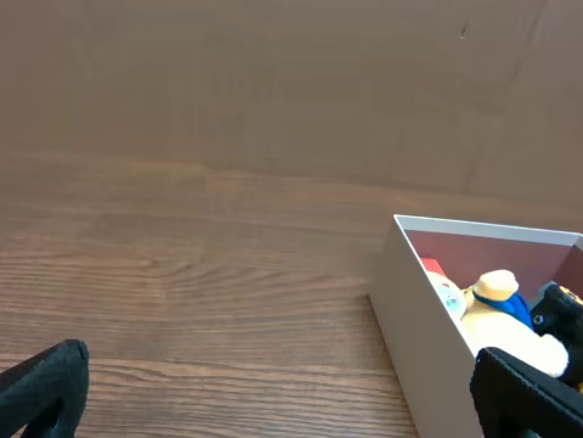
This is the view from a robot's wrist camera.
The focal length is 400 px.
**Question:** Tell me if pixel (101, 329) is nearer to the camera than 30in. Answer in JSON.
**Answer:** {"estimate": true}

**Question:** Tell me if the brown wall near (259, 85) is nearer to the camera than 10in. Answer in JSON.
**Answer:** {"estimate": false}

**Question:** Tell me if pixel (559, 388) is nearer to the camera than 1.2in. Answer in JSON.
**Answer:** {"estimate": false}

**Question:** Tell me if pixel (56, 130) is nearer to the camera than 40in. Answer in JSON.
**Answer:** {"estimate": true}

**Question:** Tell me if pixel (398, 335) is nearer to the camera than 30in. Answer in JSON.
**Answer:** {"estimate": true}

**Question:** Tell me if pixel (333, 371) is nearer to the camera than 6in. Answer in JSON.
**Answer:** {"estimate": false}

